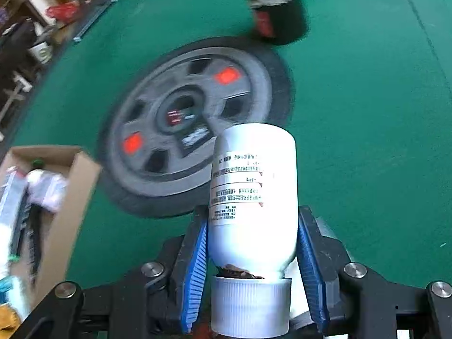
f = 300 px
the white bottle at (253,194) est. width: 3.1 cm
